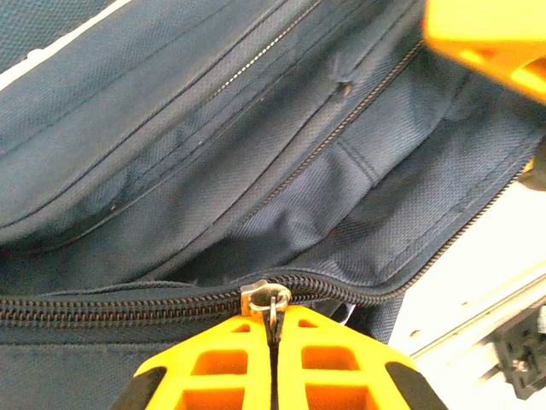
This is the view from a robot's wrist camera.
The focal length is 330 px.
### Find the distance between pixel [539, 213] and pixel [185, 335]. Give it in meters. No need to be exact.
About 0.52m.

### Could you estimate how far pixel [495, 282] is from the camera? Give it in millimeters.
Roughly 370mm.

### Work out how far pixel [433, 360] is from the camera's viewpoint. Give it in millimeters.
Somewhere near 304mm.

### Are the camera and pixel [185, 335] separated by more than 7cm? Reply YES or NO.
YES

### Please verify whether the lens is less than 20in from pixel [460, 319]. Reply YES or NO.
YES

